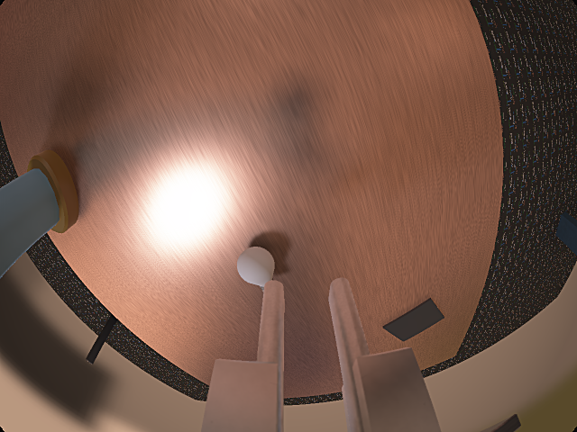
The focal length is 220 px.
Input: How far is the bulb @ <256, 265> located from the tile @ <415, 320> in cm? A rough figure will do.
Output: Roughly 20 cm.
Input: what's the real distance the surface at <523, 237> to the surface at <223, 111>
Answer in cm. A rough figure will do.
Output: I get 252 cm.
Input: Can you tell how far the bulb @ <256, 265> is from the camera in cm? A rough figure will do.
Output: 14 cm from the camera.
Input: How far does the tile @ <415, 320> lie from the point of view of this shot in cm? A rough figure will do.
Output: Somewhere near 21 cm.
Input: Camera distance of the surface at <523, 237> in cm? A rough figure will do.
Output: Approximately 124 cm.
